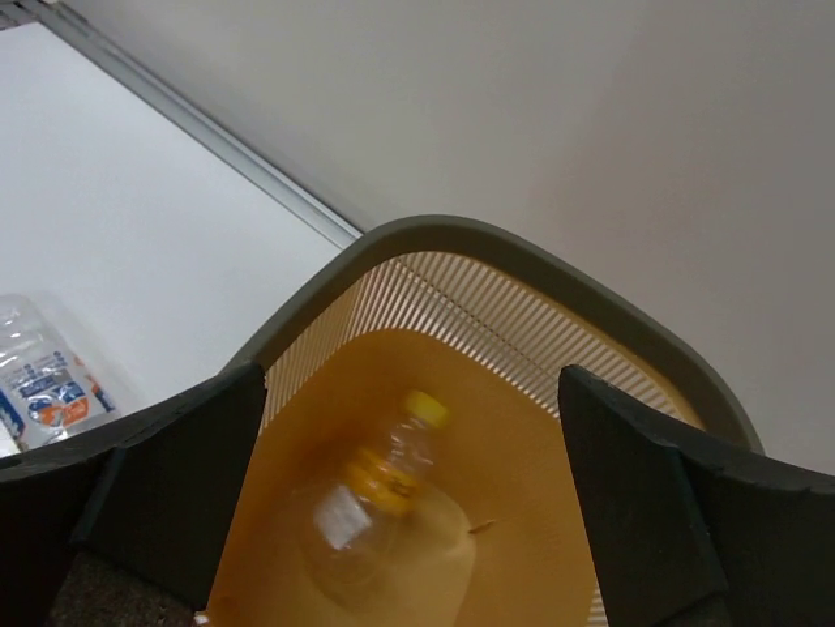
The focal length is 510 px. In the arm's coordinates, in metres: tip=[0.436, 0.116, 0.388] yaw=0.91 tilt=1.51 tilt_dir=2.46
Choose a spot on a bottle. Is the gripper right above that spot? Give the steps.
Bottle: pixel (352, 521)
Going straight down, the gripper lands at: (282, 568)
Offset right in the picture ≈ 0.047 m
Offset up in the picture ≈ 0.033 m
Picture right, in the arm's axes = (cos(yaw), sin(yaw)) = (cos(0.91), sin(0.91)) = (0.614, 0.790)
Picture up, in the arm's axes = (-sin(yaw), cos(yaw)) = (-0.790, 0.614)
Move = offset right × picture right + offset up × picture up = 0.047 × (0.614, 0.790) + 0.033 × (-0.790, 0.614) = (0.003, 0.057) m
New position = tip + move = (0.436, 0.116) + (0.003, 0.057) = (0.439, 0.173) m
Length of the move = √(0.003² + 0.057²) = 0.057 m
Lined up (within 0.02 m)? 0.057 ≥ 0.02, so no
